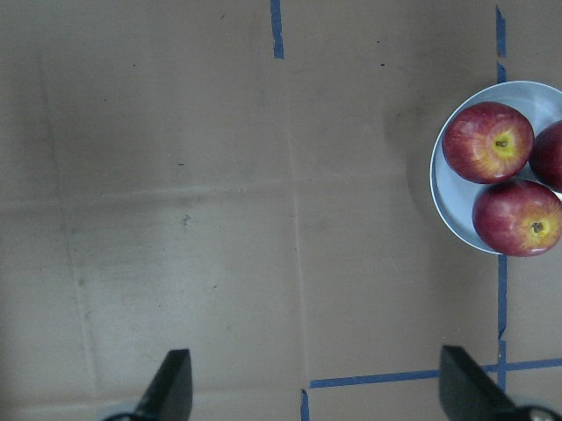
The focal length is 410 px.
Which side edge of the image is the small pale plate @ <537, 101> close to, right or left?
Right
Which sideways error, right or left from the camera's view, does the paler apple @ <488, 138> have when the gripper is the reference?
Right
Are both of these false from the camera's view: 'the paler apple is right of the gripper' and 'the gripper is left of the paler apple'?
No
